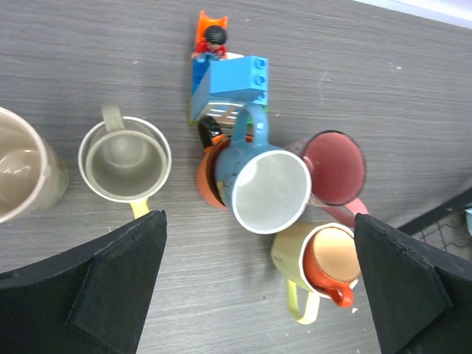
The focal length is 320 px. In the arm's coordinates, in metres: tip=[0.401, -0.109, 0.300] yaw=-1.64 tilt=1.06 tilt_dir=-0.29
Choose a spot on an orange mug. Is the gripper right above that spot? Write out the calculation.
Orange mug: pixel (330, 262)
Where the gripper would land: (180, 221)
Error right in the picture: about 0.141 m
Error up in the picture: about -0.042 m
Picture right, in the arm's axes = (cos(yaw), sin(yaw)) = (cos(-1.64), sin(-1.64)) = (-0.069, -0.998)
Picture up, in the arm's axes = (-sin(yaw), cos(yaw)) = (0.998, -0.069)
Move = error right * picture right + error up * picture up = 0.141 * (-0.069, -0.998) + (-0.042) * (0.998, -0.069) = (-0.052, -0.138) m
New position = tip + move = (0.401, -0.109) + (-0.052, -0.138) = (0.349, -0.247) m
Distance to move = sqrt((-0.052)^2 + (-0.138)^2) = 0.147 m
Lined up (within 0.02 m)? 0.147 >= 0.02, so no
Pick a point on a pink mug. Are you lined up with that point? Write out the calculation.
Pink mug: pixel (330, 153)
Where the gripper would land: (180, 221)
Error right in the picture: about 0.150 m
Error up in the picture: about 0.079 m
Picture right, in the arm's axes = (cos(yaw), sin(yaw)) = (cos(-1.64), sin(-1.64)) = (-0.069, -0.998)
Picture up, in the arm's axes = (-sin(yaw), cos(yaw)) = (0.998, -0.069)
Move = error right * picture right + error up * picture up = 0.150 * (-0.069, -0.998) + 0.079 * (0.998, -0.069) = (0.068, -0.155) m
New position = tip + move = (0.401, -0.109) + (0.068, -0.155) = (0.469, -0.264) m
Distance to move = sqrt(0.068^2 + (-0.155)^2) = 0.169 m
Lined up (within 0.02 m)? 0.169 >= 0.02, so no
